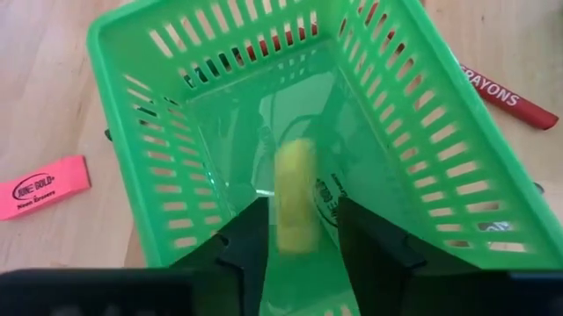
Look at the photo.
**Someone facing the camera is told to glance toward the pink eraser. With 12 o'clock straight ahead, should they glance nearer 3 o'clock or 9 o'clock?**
3 o'clock

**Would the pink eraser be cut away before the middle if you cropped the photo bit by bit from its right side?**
no

